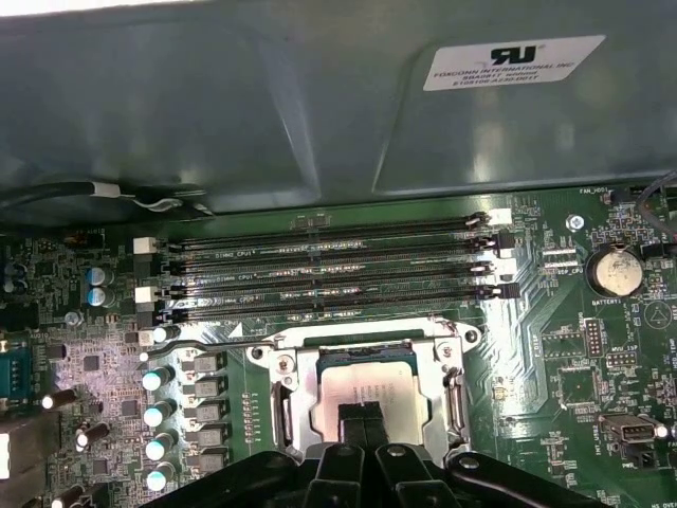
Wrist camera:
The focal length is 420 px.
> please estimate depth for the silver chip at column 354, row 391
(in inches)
6.9 inches
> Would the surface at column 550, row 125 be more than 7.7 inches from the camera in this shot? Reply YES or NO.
NO
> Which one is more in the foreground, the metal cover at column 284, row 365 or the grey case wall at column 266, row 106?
the grey case wall
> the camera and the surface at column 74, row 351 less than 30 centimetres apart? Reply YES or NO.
YES
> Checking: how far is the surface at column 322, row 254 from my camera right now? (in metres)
0.186 metres
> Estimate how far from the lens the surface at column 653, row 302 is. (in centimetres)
18.6 centimetres
